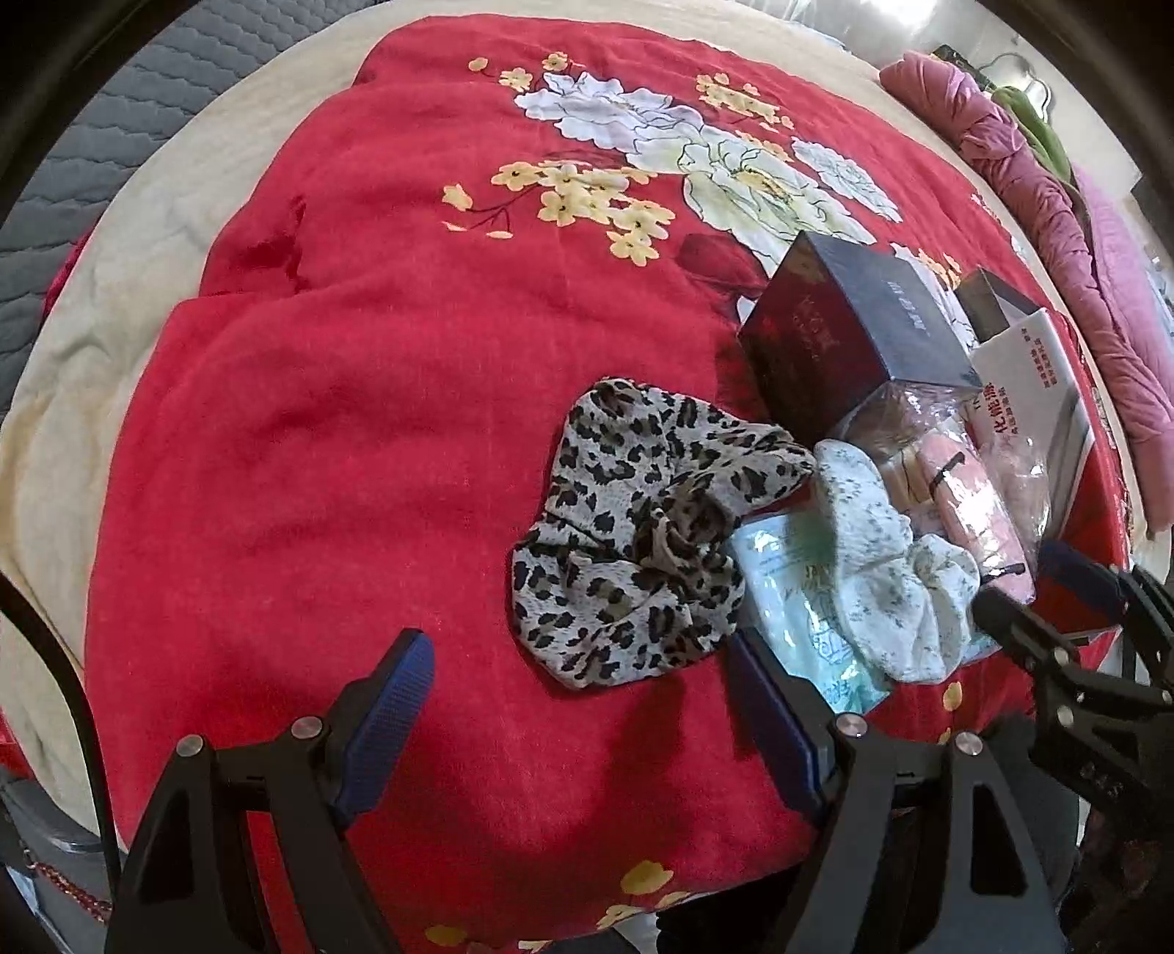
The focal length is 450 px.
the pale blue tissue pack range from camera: 0.124 m
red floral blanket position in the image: (352,439)
